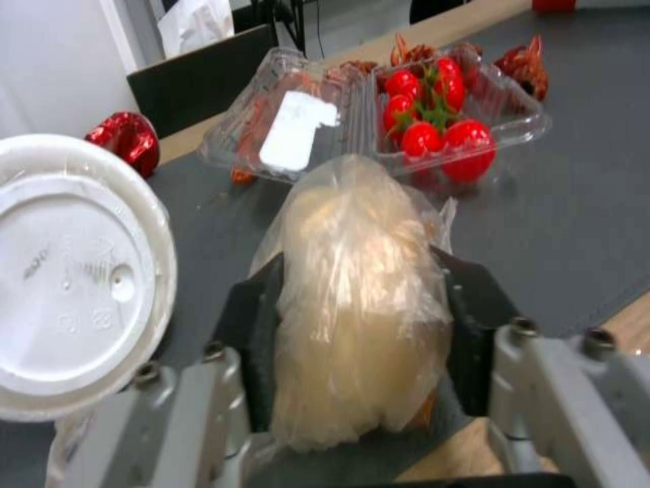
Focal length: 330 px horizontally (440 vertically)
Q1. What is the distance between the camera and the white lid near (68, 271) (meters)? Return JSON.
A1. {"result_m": 0.129}

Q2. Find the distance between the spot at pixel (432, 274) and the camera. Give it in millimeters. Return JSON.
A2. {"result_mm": 96}

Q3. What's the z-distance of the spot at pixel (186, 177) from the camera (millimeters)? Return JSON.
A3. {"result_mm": 345}

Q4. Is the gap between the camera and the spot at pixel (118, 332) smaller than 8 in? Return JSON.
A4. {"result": true}

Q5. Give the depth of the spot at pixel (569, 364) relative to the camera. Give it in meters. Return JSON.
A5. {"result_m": 0.064}

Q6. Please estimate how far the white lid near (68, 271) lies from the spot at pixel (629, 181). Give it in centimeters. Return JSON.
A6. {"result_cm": 27.2}

